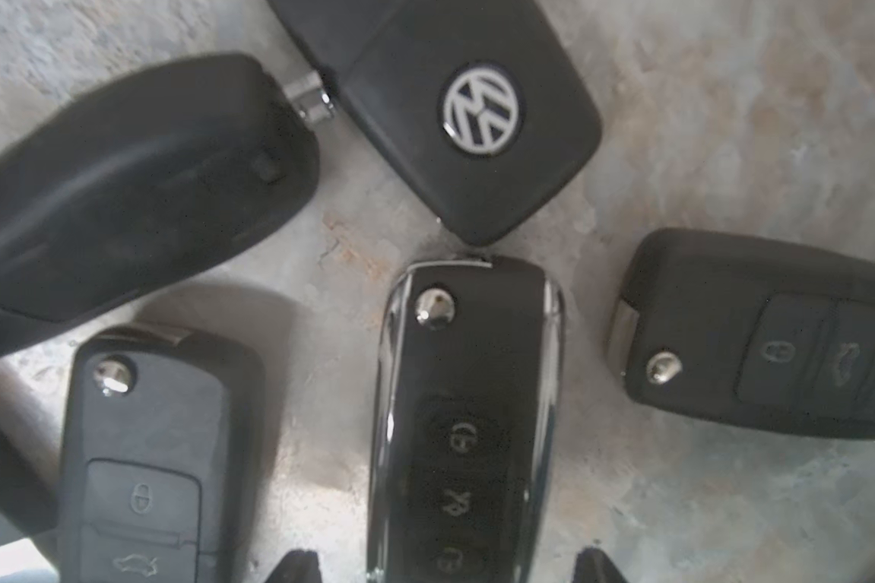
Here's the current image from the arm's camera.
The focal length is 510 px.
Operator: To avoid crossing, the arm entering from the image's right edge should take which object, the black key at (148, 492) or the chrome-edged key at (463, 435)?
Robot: the chrome-edged key
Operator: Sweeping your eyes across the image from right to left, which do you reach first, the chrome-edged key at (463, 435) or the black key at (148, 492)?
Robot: the chrome-edged key
